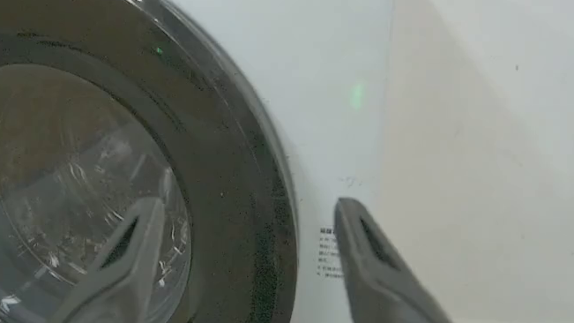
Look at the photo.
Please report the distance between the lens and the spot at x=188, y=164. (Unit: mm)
341 mm

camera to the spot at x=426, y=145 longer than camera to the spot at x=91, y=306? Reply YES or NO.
YES

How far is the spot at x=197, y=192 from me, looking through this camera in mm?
347 mm

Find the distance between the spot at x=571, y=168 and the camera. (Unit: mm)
820 mm

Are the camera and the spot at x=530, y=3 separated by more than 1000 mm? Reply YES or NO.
NO

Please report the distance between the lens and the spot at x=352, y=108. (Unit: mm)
340 mm

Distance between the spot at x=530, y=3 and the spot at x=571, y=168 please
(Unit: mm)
299 mm

